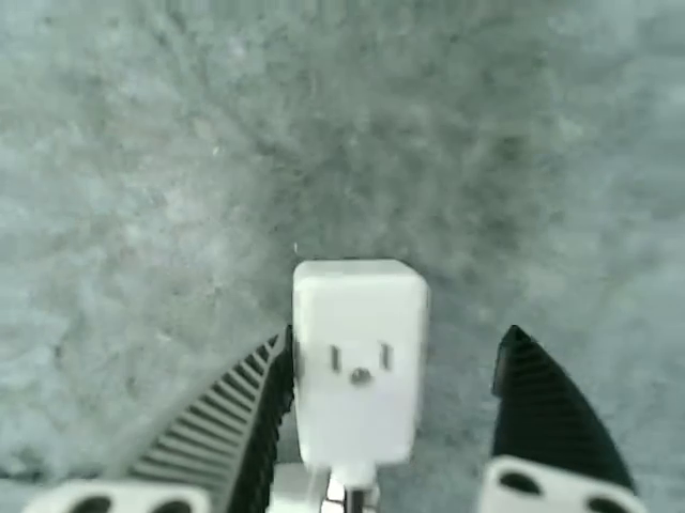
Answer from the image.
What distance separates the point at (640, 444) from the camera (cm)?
15.2 cm
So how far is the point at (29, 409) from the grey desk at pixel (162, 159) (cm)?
8.1 cm
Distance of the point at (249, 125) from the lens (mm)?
111 mm
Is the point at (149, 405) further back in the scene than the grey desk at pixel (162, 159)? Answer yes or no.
yes
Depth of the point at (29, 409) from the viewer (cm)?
13.3 cm
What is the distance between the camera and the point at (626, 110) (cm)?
11.5 cm
